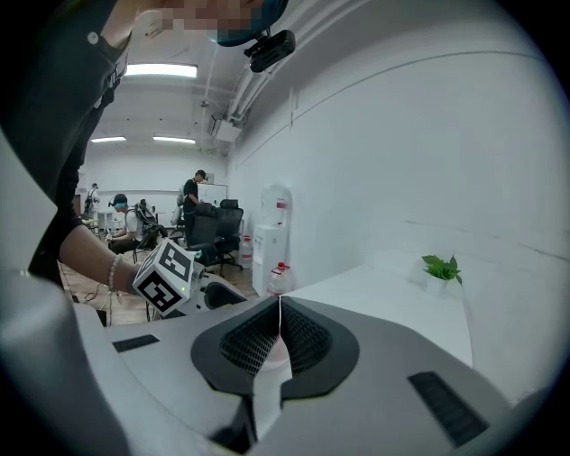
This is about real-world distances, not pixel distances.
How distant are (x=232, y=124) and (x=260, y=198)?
1.86 m

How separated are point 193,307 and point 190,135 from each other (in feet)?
15.84

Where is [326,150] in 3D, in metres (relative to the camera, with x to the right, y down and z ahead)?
(0.347, -0.662, 1.038)

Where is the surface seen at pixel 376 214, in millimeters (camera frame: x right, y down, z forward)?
(558, -80, 738)

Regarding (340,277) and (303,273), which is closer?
(340,277)

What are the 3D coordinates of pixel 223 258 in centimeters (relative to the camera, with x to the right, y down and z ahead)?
(-97.8, 47.8, 202.3)

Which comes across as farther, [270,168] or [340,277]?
[270,168]

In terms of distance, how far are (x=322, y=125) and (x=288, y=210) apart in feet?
2.99

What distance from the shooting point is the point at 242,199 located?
289.5 cm

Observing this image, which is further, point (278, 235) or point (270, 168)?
point (270, 168)

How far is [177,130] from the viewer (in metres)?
2.81

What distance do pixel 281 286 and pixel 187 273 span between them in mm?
1191

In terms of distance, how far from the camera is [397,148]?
1.940 ft

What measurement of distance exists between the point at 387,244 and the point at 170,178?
17.695 feet

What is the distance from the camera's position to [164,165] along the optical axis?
3.31 meters

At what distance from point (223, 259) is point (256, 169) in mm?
1600

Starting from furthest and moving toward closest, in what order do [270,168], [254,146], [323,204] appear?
[254,146] > [270,168] > [323,204]

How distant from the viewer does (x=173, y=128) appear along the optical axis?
8.824 feet

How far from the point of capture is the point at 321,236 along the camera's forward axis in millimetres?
1114

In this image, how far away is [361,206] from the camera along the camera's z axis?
82.2 cm

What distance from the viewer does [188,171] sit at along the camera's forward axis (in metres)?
3.77

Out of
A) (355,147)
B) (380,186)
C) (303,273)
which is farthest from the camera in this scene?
(303,273)

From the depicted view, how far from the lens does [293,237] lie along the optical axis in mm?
1421
